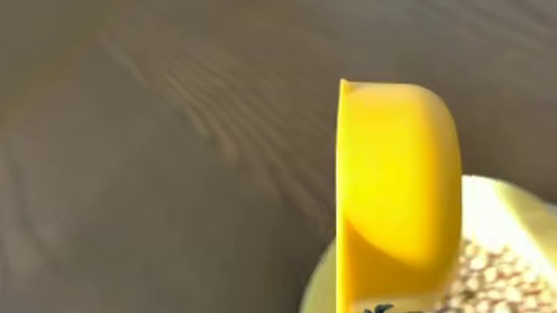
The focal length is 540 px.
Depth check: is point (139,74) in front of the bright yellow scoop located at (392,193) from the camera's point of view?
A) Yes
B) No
B)
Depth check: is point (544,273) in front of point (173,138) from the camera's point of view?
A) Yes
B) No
A)
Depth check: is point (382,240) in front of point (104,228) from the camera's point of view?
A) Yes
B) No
A)
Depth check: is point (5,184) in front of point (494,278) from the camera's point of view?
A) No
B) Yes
A)
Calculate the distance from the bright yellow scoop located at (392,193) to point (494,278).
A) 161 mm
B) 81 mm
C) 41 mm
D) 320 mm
A)
